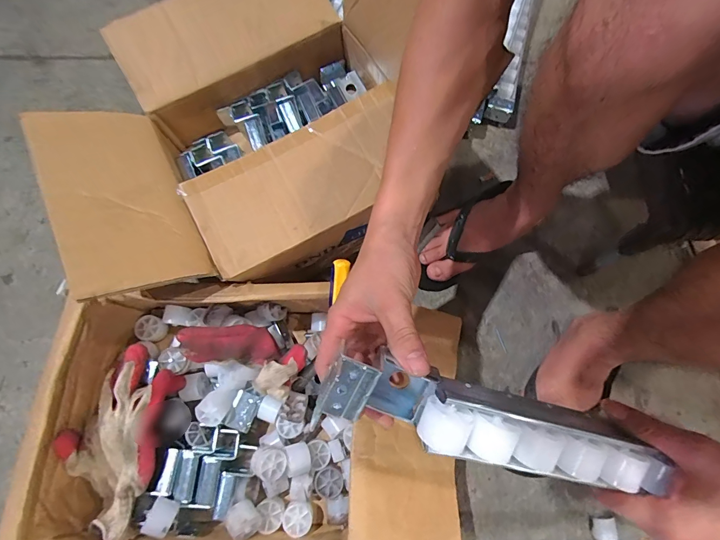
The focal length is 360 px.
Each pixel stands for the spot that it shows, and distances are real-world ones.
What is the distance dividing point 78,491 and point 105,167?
1.253 feet

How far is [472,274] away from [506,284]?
0.055 m

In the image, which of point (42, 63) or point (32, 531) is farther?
point (42, 63)

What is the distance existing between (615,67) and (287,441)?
483 millimetres

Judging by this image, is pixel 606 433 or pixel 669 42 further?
pixel 606 433

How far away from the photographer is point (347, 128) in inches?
18.19

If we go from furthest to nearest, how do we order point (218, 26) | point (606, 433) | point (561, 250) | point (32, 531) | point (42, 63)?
point (42, 63) > point (561, 250) > point (218, 26) > point (32, 531) > point (606, 433)

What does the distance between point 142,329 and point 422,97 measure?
1.525 feet

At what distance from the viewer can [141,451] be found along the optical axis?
1.374ft

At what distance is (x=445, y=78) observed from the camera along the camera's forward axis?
29.1cm

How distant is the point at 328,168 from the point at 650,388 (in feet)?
1.815

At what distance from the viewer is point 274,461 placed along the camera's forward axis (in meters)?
0.421

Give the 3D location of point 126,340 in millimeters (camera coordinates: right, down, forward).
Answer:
(-315, 95, 492)

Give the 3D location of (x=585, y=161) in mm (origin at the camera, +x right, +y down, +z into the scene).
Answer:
(204, -99, 329)

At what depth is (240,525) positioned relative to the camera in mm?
396

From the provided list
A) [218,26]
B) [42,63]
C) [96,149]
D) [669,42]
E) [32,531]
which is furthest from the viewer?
[42,63]

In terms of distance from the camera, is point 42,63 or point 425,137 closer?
point 425,137

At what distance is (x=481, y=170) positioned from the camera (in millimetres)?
627

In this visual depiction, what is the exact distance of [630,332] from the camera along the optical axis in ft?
1.243

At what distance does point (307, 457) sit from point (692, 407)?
537mm

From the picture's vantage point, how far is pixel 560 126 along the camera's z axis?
0.291m

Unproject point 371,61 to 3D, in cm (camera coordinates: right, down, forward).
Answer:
(1.6, -29.0, 50.7)

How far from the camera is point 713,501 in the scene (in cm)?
24.1
